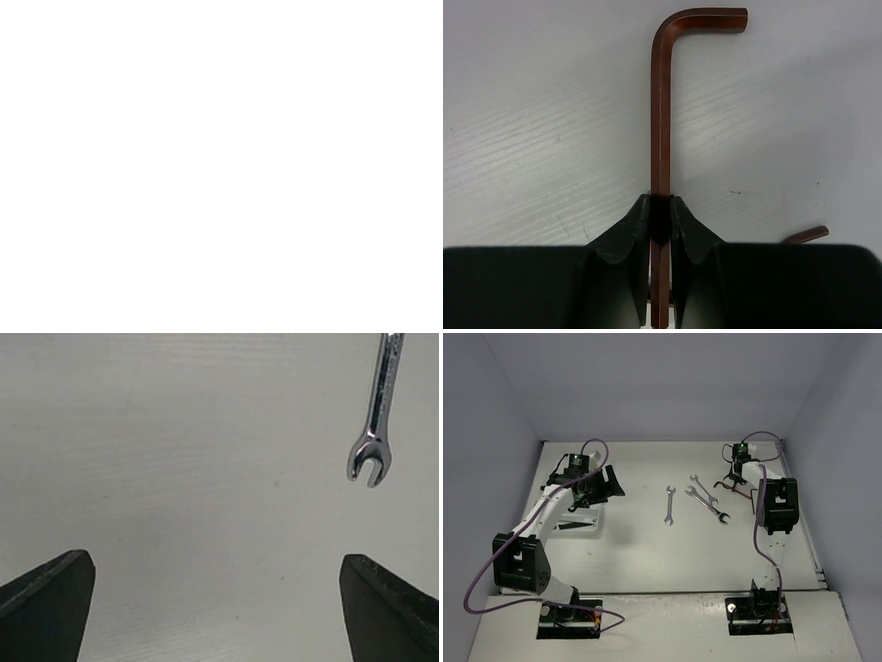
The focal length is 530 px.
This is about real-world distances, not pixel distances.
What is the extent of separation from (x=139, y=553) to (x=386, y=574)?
0.620 feet

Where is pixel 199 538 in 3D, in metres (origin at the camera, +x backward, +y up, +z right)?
(-0.307, -0.024, -0.012)

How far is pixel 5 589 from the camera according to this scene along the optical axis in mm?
111

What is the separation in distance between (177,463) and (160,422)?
25 millimetres

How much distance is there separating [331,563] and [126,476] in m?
0.16

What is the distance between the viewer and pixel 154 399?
269 millimetres

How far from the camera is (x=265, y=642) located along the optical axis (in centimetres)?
35.8

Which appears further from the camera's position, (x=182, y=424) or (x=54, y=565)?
(x=182, y=424)

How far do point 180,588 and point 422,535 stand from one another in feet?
0.67

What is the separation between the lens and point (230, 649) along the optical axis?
345mm

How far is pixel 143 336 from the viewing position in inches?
10.13

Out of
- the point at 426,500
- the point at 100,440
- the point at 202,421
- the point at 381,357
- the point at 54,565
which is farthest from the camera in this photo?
the point at 426,500

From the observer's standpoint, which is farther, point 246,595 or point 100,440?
point 246,595

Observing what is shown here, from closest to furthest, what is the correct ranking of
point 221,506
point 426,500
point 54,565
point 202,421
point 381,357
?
1. point 54,565
2. point 202,421
3. point 221,506
4. point 381,357
5. point 426,500

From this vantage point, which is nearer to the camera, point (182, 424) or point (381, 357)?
point (182, 424)

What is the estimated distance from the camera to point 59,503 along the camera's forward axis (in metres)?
0.26

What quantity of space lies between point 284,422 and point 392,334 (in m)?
0.09

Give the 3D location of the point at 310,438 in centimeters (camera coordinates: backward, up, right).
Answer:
(-32.4, 3.6, 5.6)

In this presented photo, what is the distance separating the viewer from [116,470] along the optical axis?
10.67 inches

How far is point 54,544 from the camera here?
26.7cm

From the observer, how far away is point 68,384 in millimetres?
247

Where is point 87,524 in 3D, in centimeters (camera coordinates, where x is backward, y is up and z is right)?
(-27.2, -1.4, -6.7)

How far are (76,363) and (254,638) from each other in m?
0.21
